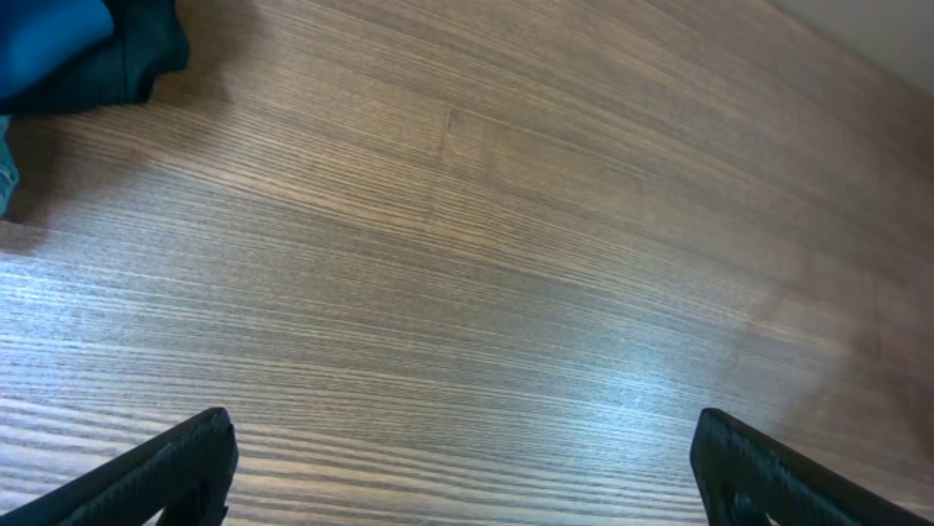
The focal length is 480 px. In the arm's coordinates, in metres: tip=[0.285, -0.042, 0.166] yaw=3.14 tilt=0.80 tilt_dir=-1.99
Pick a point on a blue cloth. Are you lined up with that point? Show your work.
Blue cloth: at (50, 28)
Where the gripper would land if lowered vertically: (336, 404)
Error right in the picture ~ -0.129 m
Error up in the picture ~ 0.142 m
Picture right, in the arm's axes = (cos(yaw), sin(yaw)) = (cos(3.14), sin(3.14)) = (-1.000, 0.002)
Picture up, in the arm's axes = (-sin(yaw), cos(yaw)) = (-0.002, -1.000)
Move = error right * picture right + error up * picture up = -0.129 * (-1.000, 0.002) + 0.142 * (-0.002, -1.000) = (0.129, -0.142) m
New position = tip + move = (0.285, -0.042) + (0.129, -0.142) = (0.414, -0.184) m
Distance to move = sqrt(0.129**2 + (-0.142)**2) = 0.192 m
Lined up (within 0.02 m)? 0.192 >= 0.02, so no
